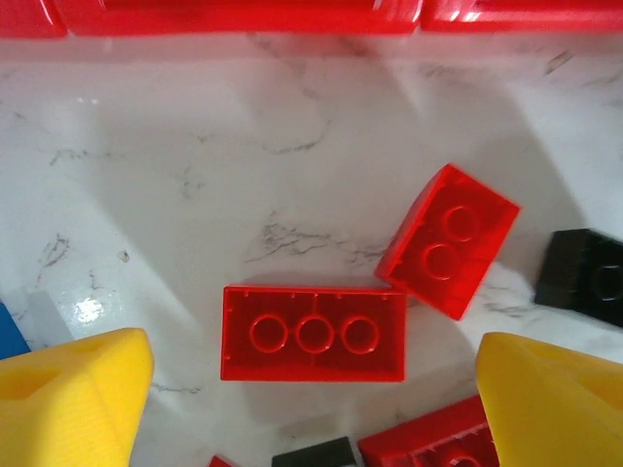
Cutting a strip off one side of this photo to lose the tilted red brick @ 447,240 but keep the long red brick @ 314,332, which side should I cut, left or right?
right
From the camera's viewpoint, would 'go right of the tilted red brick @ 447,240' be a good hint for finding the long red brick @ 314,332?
no
